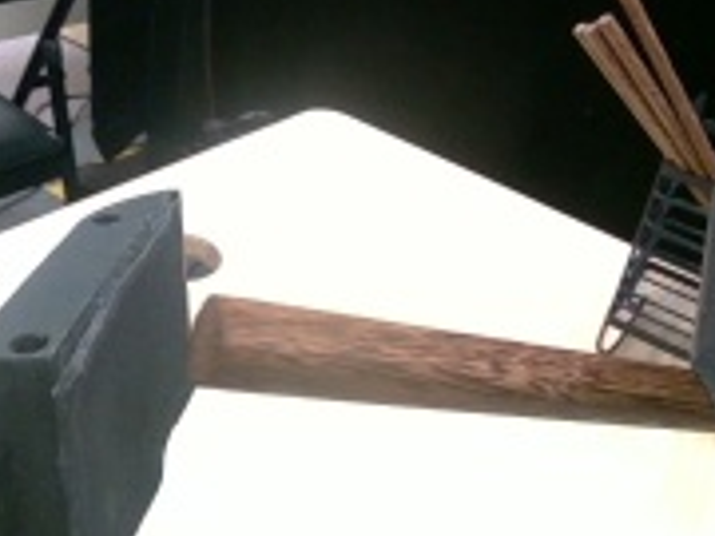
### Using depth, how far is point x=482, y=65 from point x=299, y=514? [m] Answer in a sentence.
The real-world distance between point x=482, y=65 and point x=299, y=514 is approximately 0.995 metres.

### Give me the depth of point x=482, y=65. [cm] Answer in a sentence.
The distance from the camera to point x=482, y=65 is 126.5 centimetres.

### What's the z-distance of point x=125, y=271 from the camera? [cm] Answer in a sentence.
Seen from the camera, point x=125, y=271 lies at a depth of 8.2 centimetres.

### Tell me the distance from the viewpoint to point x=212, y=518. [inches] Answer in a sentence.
Measured from the camera, point x=212, y=518 is 14.7 inches away.

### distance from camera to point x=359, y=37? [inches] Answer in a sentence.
Along the camera's viewing axis, point x=359, y=37 is 55.5 inches out.

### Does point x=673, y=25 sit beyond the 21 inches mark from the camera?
Yep

